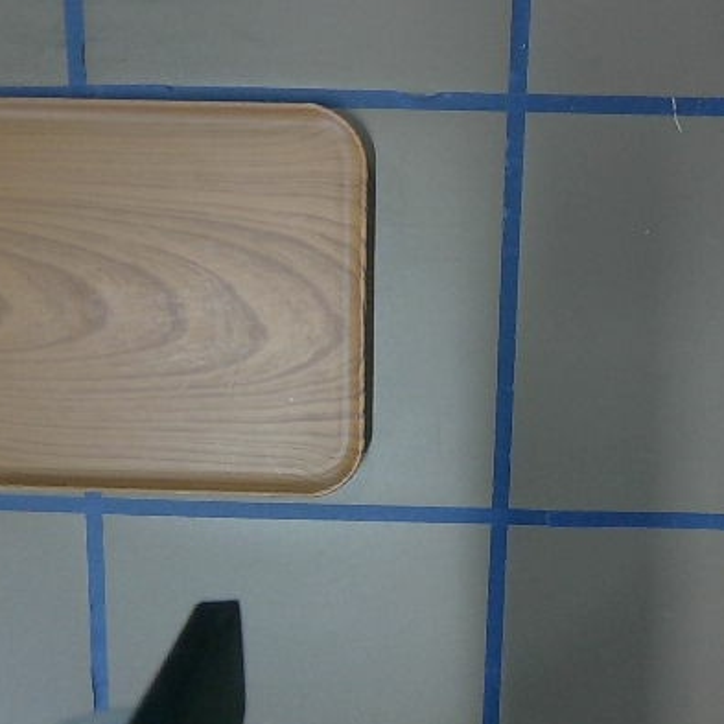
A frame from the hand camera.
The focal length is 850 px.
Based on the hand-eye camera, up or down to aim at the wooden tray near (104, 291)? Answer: As shown by the wrist cam, the gripper reaches the wooden tray near (104, 291) in aim by moving up.
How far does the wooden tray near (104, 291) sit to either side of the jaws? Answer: To line the gripper up with the wooden tray near (104, 291), it needs to move 19.9 cm left.
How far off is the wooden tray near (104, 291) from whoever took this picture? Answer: Looking through the camera, the wooden tray near (104, 291) is about 48.7 cm away.
